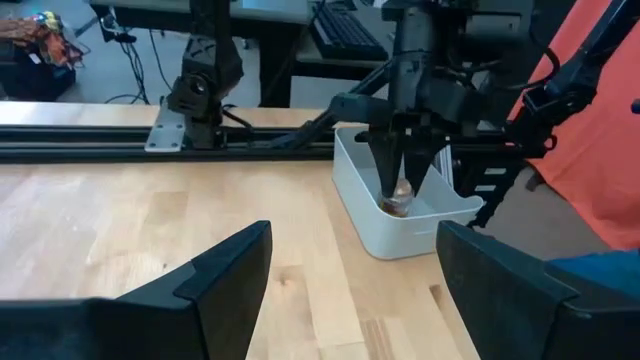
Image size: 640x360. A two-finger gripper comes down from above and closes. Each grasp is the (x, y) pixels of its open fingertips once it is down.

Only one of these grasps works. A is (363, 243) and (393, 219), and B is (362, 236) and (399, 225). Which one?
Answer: A

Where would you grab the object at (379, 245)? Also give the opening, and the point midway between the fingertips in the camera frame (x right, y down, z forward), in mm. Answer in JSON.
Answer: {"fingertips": [[344, 219], [372, 189]], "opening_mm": 70, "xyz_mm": [45, 24, 394]}

